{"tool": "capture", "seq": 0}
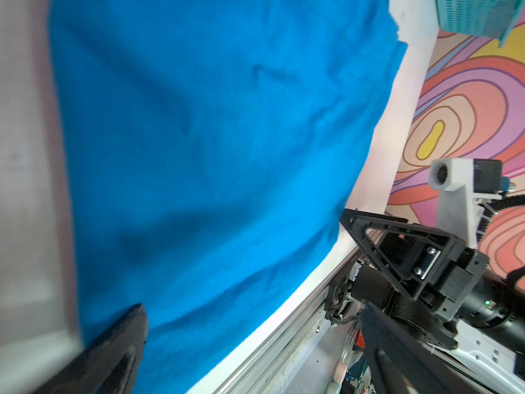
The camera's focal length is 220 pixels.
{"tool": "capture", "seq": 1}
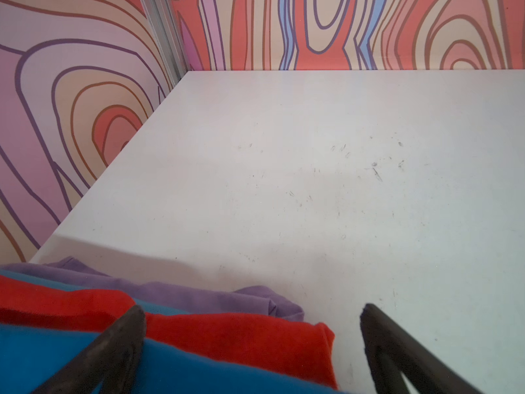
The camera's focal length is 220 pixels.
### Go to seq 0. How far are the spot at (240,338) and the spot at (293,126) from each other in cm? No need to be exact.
Just about 15cm.

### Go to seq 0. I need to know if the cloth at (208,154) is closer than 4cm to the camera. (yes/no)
No.

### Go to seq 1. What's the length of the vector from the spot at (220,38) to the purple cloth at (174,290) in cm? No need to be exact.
approx 41cm

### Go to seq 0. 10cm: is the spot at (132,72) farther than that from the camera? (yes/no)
No.

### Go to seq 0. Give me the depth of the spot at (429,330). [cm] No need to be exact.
I'd estimate 33cm.

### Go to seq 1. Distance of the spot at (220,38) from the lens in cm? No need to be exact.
39cm or so.

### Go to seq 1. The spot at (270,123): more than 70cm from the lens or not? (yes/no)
No.

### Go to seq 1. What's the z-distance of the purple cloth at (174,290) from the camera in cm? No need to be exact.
I'd estimate 16cm.

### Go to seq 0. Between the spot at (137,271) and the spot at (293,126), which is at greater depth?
It would be the spot at (293,126).

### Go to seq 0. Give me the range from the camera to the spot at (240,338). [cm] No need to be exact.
Depth: 17cm.

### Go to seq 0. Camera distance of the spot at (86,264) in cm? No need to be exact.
That's 7cm.

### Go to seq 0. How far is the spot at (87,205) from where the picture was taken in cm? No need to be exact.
7cm, roughly.

